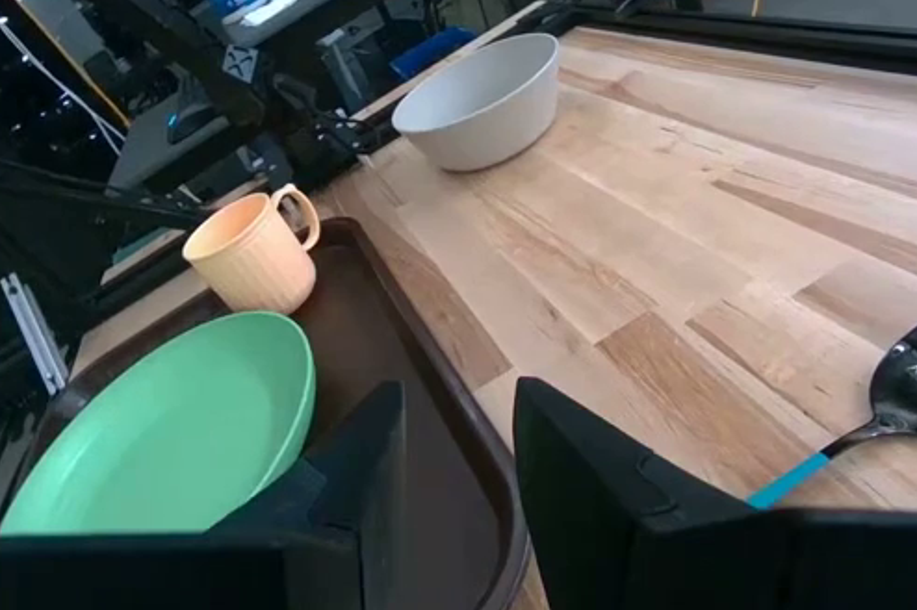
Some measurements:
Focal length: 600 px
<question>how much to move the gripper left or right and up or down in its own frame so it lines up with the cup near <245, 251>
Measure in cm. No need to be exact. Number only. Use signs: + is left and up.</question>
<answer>13, -8</answer>
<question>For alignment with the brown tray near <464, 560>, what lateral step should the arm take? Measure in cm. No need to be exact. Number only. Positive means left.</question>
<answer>-2</answer>
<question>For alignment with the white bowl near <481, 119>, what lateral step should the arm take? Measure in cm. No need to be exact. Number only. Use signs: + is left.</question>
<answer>-6</answer>
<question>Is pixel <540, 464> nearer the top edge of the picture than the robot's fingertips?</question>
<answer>no</answer>
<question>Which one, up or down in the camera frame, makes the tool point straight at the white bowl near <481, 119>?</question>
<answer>up</answer>
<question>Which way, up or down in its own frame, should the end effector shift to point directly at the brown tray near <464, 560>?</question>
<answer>down</answer>
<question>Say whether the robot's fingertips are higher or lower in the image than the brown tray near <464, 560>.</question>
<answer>higher</answer>
